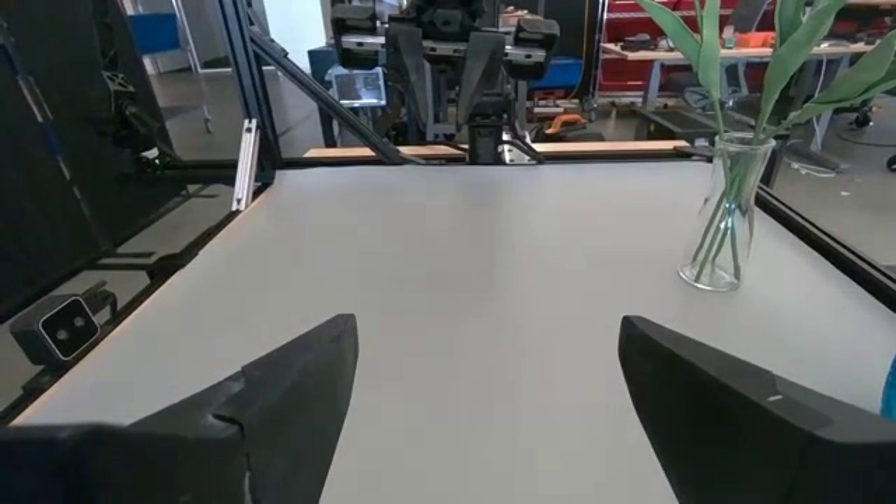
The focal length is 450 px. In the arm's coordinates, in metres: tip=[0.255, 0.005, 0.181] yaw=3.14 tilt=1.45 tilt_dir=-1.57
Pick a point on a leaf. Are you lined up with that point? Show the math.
Leaf: at (674, 27)
Where the gripper would land if it went straight down: below the image
Error right in the image ≈ 0.179 m
Error up in the image ≈ 0.327 m
Image right, in the arm's axes = (cos(yaw), sin(yaw)) = (cos(3.14), sin(3.14)) = (-1.000, 0.002)
Image up, in the arm's axes = (-sin(yaw), cos(yaw)) = (-0.002, -1.000)
Move = error right × image right + error up × image up = 0.179 × (-1.000, 0.002) + 0.327 × (-0.002, -1.000) = (-0.180, -0.327) m
New position = tip + move = (0.255, 0.005) + (-0.180, -0.327) = (0.075, -0.322) m
Length of the move = √((-0.180)² + (-0.327)²) = 0.373 m
Lined up (within 0.02 m)? 0.373 ≥ 0.02, so no
